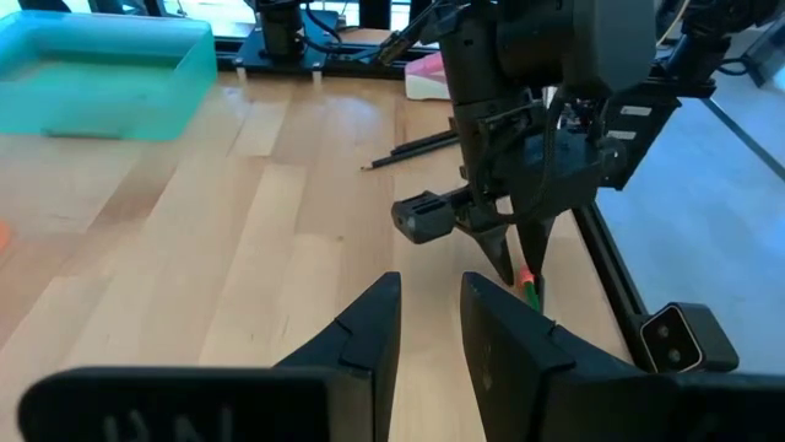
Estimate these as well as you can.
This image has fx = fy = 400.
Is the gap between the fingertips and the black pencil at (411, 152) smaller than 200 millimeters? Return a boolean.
False
